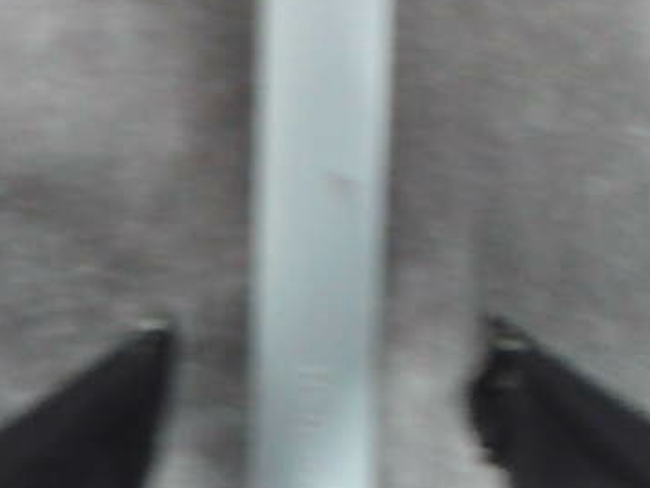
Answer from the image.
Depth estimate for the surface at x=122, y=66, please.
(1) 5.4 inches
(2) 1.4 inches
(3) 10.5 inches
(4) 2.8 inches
(1)
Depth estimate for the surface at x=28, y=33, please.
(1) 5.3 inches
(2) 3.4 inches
(1)
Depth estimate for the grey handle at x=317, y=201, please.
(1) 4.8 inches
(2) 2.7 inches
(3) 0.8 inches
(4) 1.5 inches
(1)
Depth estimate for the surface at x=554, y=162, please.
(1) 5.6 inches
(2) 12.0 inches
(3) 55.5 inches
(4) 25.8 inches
(1)
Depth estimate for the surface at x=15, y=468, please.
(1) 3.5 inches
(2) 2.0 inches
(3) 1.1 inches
(1)
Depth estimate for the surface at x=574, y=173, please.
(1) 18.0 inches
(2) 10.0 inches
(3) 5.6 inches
(3)
